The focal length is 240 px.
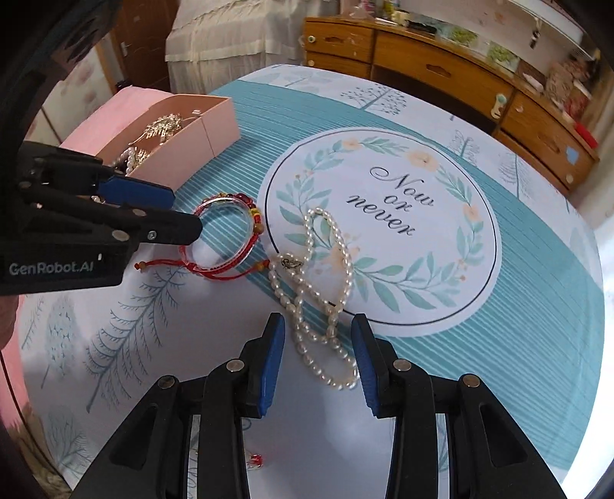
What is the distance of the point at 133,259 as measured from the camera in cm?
14.9

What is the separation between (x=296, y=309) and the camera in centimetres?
13.3

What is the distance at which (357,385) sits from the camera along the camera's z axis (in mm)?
116

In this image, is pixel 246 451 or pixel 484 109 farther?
pixel 484 109

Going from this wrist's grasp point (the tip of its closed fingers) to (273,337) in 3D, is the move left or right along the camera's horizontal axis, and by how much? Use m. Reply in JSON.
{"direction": "left", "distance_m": 0.020}

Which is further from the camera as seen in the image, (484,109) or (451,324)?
(484,109)

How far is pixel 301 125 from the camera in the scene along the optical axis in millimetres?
220

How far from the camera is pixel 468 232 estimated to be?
0.16 m

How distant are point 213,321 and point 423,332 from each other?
0.13 m

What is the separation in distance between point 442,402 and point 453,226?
141mm

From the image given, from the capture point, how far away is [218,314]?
5.23 inches

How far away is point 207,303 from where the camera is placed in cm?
13.6

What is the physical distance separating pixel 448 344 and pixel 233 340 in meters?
0.13

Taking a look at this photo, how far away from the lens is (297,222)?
162 mm

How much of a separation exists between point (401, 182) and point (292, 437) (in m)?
0.20

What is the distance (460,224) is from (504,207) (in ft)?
0.26

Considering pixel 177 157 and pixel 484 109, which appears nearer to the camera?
pixel 177 157

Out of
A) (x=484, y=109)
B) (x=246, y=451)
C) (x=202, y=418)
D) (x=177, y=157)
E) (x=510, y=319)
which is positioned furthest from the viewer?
(x=484, y=109)

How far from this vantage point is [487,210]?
0.17 metres

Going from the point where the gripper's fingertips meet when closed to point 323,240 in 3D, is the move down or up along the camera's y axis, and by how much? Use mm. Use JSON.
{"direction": "up", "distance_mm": 52}

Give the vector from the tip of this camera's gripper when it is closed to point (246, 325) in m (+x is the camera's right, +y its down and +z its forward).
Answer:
(-0.042, 0.000, 0.001)

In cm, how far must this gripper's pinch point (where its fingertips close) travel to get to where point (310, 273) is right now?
3.5

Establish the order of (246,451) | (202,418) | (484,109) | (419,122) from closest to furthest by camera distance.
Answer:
(202,418), (246,451), (419,122), (484,109)

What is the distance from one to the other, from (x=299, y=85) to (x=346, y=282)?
31.1cm

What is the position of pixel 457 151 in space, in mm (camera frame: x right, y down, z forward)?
(160, -128, 211)

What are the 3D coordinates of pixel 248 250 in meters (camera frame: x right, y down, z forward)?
(-0.043, -0.008, 0.146)

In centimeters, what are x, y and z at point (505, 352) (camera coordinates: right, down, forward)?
(13.4, 6.3, 11.9)
